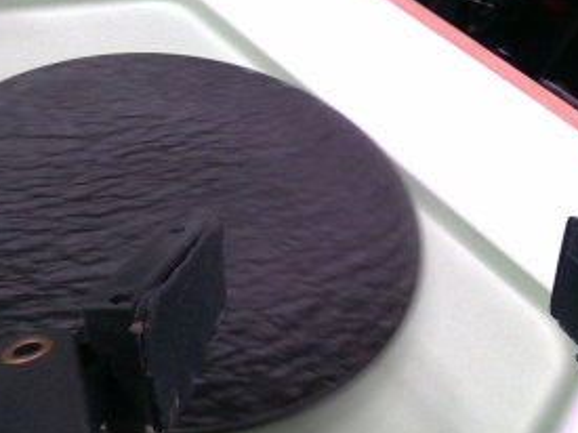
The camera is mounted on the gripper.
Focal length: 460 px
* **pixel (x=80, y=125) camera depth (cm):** 22.1
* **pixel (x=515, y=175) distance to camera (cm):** 31.8
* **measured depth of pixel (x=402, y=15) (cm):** 46.8
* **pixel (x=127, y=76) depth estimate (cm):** 24.9
